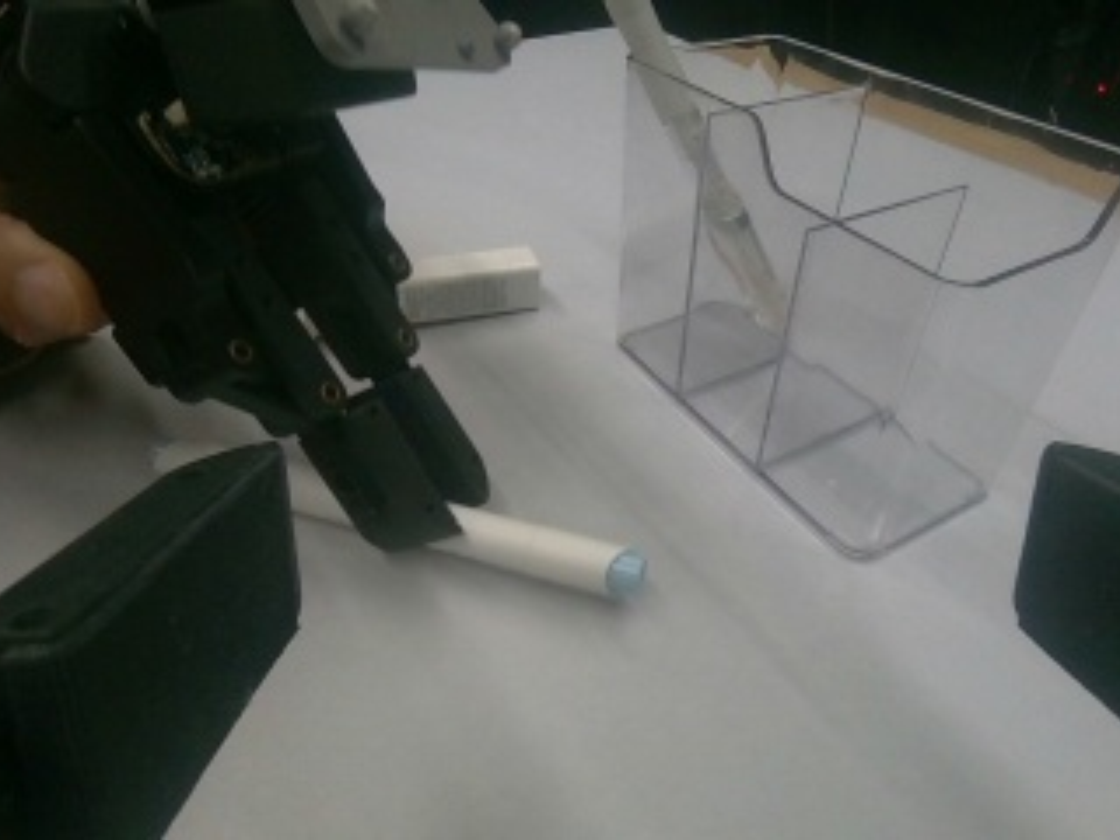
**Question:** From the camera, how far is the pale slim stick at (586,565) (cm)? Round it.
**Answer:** 19

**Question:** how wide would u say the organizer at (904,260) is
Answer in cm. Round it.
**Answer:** 13

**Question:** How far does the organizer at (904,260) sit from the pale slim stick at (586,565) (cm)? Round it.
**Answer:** 10

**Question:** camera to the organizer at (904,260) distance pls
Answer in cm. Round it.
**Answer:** 16

